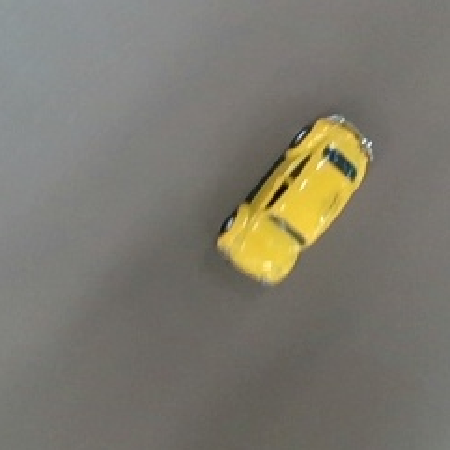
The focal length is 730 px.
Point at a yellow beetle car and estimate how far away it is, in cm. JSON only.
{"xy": [314, 178], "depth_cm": 41.1}
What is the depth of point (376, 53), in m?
0.44
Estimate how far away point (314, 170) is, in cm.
41.1
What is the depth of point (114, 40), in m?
0.41
